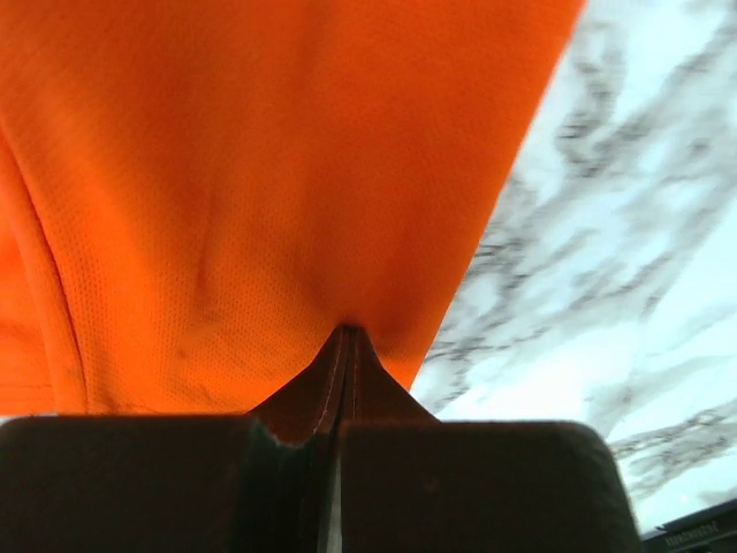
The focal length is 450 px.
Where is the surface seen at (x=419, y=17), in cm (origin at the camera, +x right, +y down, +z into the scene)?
(1.0, -5.2, 8.8)

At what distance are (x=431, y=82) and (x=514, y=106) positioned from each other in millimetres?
19

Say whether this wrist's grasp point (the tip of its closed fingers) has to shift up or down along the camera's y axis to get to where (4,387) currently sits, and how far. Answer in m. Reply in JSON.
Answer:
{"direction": "down", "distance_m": 0.020}

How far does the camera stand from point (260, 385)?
0.160 metres

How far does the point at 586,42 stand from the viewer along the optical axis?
0.088 meters

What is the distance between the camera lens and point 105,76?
99mm

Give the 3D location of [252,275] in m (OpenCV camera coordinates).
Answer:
(-0.035, -0.002, 0.134)

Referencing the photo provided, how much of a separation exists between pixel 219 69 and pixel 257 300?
0.219 feet

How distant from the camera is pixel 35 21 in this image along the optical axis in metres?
0.091

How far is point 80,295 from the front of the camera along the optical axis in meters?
0.141

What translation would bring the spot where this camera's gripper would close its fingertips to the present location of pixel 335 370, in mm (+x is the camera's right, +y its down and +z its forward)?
(-2, 2, -45)

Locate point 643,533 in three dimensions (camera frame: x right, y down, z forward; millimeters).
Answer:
(161, 150, 265)

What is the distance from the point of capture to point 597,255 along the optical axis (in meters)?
0.124

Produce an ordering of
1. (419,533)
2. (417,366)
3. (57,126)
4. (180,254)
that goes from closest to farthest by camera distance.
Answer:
(419,533) < (57,126) < (180,254) < (417,366)

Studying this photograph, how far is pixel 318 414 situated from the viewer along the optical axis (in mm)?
79

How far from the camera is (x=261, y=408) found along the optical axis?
8.3cm

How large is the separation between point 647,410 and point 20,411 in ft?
0.794

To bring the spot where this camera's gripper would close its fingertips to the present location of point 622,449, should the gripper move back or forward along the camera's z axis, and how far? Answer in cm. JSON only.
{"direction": "forward", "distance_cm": 4.7}

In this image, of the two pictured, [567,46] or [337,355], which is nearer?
[567,46]

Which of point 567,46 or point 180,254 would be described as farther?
point 180,254

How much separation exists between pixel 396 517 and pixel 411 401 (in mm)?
58

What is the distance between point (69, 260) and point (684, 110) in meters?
0.164

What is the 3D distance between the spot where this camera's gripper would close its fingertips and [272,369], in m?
0.031

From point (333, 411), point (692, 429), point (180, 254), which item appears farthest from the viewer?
point (692, 429)

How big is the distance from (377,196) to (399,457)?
0.091 m

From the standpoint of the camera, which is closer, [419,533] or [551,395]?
[419,533]

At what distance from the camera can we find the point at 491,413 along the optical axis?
18.0 cm
